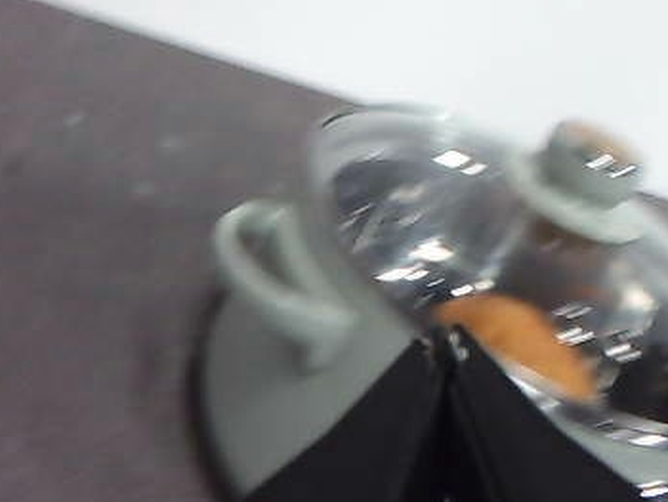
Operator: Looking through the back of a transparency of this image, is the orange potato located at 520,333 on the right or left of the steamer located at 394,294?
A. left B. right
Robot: A
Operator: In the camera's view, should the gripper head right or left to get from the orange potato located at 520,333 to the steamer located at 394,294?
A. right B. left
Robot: B
